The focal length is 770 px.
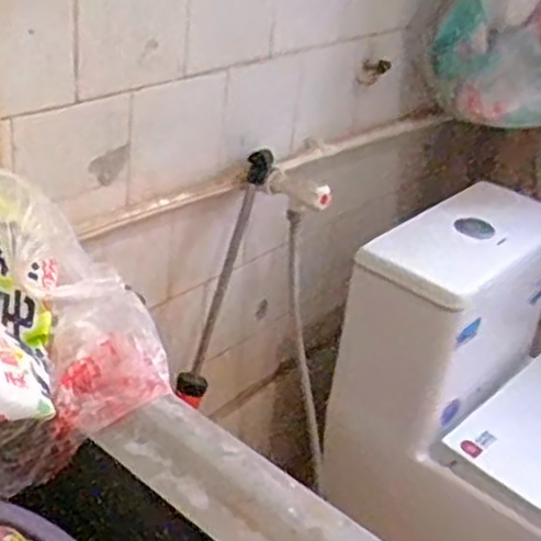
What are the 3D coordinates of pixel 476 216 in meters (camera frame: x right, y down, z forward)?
(0.275, -0.070, 1.057)

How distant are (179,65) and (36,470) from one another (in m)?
0.471

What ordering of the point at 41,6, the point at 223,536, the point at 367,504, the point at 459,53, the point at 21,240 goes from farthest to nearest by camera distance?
the point at 367,504, the point at 459,53, the point at 41,6, the point at 21,240, the point at 223,536

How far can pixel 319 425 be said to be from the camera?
109.9 cm

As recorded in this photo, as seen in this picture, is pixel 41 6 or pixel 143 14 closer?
pixel 41 6

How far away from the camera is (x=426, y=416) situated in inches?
41.31

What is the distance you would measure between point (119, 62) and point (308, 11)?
274mm

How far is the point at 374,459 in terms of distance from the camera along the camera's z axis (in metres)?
1.131

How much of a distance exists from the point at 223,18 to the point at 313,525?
0.575 m

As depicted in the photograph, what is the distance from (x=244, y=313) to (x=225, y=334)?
48mm

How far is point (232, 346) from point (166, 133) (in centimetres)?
43.6

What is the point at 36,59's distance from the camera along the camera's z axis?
694 millimetres

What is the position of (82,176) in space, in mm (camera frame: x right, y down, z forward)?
(-193, -96, 791)

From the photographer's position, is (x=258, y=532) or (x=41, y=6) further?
(x=41, y=6)

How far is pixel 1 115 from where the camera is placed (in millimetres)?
682

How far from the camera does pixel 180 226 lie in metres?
0.962

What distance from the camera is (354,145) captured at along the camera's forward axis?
115.7 cm

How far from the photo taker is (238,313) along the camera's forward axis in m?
1.178

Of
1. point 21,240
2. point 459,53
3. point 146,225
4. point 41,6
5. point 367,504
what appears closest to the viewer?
point 21,240

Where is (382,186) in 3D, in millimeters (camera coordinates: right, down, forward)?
(177, -132, 1251)

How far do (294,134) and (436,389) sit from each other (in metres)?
0.384

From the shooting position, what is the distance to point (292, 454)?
1277mm

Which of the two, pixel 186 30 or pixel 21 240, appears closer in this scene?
pixel 21 240
